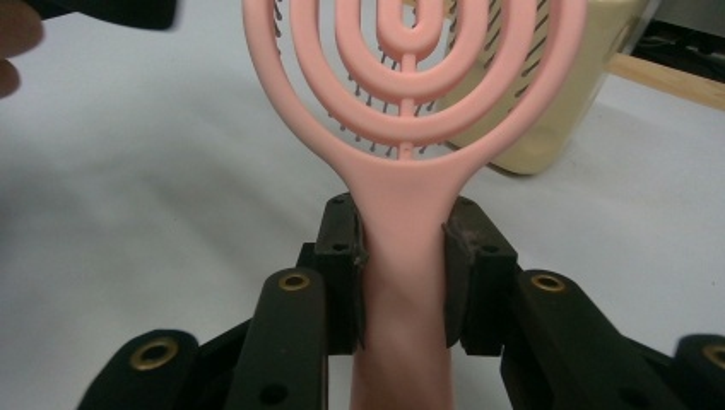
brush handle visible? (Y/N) Y
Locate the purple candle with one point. purple candle not visible
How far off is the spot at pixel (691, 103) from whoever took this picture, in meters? 0.301
